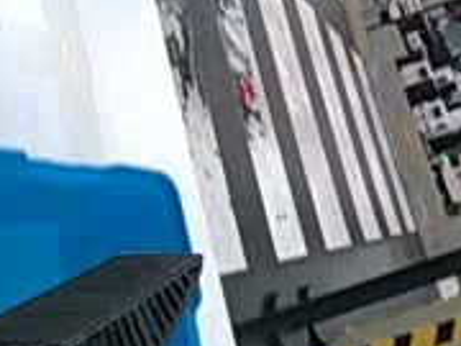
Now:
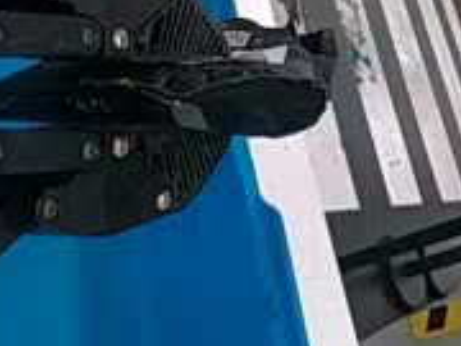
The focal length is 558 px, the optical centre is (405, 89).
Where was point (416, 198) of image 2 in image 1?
[301, 249]
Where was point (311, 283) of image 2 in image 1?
out of view
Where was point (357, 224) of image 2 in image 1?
[246, 285]
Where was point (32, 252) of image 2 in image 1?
out of view
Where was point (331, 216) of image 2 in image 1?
[224, 280]
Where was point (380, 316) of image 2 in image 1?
out of view
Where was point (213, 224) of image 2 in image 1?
out of view
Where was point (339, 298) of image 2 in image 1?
out of view
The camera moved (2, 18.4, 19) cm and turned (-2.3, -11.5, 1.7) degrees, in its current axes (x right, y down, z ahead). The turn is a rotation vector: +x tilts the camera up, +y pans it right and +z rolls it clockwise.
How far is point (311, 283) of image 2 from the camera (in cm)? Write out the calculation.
Match in image 1: out of view, so can't triangulate
Estimated depth ≈ 41.9 cm
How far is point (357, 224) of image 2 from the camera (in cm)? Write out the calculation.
Match in image 1: (246, 285)
Lens distortion: small
With the camera's turn undone = (246, 285) rotated by (2.3, 11.5, -1.7) degrees = (368, 257)
Shift in y = 257 − 224 = 33 px
Pixels from centre = 257 − 89 = 168 px
Depth = (focal length × move down − pixels from centre × move ahead) / shift = (558 × 18.4 − 168 × 19) / 33 = (10267.2 − 3192) / 33 = 7075.2 / 33 = 214.4 cm
